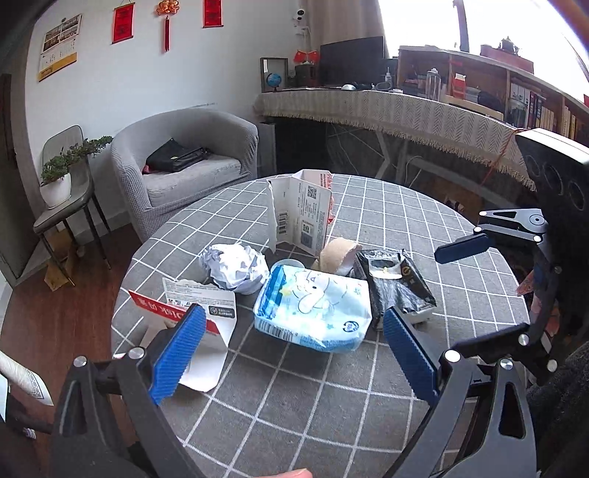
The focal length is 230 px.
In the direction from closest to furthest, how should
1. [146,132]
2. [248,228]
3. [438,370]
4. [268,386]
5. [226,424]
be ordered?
[438,370] → [226,424] → [268,386] → [248,228] → [146,132]

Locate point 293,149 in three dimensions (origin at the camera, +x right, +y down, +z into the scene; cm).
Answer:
(0.6, -68.7, 154.3)

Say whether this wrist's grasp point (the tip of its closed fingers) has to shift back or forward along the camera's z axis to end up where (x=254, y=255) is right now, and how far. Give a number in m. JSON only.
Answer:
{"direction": "forward", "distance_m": 0.053}

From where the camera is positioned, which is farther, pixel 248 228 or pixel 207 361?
pixel 248 228

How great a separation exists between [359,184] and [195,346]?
0.37 metres

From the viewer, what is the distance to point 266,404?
11.7cm

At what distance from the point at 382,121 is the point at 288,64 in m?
1.15

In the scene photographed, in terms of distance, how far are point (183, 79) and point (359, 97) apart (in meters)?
1.12

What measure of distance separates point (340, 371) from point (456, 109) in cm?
85.0

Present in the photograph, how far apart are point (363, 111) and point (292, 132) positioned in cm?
71.7

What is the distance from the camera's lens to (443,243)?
0.24 metres

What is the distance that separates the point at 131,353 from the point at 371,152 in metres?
1.59

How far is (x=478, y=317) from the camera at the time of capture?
0.503ft

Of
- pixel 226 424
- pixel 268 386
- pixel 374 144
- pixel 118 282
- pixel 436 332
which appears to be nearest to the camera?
pixel 226 424

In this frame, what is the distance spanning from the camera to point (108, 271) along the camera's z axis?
0.92m

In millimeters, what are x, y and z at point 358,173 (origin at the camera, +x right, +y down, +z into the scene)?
(483, -513, 1554)

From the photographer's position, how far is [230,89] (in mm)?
1289

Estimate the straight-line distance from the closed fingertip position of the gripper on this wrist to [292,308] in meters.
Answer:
0.02

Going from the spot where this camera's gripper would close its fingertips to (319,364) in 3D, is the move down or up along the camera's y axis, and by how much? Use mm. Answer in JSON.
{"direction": "down", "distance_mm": 49}

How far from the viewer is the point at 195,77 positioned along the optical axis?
1.10m

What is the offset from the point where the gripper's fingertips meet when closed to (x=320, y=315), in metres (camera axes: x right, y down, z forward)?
(0.019, 0.014, 0.018)

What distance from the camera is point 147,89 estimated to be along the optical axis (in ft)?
3.12

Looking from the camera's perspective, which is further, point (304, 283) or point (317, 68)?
point (317, 68)

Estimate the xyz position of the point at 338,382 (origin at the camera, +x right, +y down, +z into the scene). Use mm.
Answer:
(31, 93, 129)

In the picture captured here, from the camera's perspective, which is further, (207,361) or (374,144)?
(374,144)

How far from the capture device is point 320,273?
17.1cm

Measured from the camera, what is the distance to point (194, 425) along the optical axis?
0.10 m
